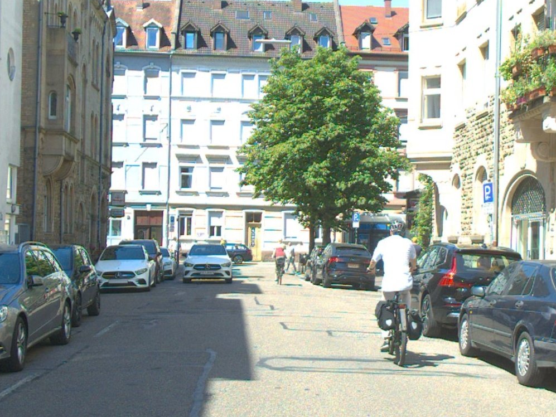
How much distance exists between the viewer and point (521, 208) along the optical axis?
2519cm

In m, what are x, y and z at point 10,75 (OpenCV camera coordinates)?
(-8.61, -4.08, 29.21)

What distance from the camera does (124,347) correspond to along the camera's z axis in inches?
519

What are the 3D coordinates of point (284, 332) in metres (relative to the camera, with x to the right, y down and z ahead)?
(0.12, 1.99, 15.08)

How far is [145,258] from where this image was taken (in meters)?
28.7

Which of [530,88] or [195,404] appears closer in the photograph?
[195,404]

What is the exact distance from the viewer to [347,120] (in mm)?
44713

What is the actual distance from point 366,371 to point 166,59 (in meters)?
63.0

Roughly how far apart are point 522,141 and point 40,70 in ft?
63.7

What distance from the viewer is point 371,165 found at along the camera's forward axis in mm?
41942

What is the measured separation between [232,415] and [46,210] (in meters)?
30.1

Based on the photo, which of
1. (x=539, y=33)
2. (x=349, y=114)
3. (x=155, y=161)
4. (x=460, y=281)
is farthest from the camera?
(x=155, y=161)

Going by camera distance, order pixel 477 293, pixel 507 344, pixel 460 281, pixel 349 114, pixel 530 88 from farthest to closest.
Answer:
pixel 349 114 → pixel 530 88 → pixel 460 281 → pixel 477 293 → pixel 507 344

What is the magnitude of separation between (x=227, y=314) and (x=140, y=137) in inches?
2121

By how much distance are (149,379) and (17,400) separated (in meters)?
1.66

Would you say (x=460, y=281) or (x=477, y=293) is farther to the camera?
(x=460, y=281)

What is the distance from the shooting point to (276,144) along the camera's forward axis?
46170mm

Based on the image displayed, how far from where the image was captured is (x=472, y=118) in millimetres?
29371

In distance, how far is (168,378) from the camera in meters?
10.0

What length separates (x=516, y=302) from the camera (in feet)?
36.3

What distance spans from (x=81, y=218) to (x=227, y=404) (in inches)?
1463

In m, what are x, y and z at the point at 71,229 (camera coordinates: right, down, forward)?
(-9.41, 0.91, 41.06)

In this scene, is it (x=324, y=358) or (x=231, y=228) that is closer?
(x=324, y=358)
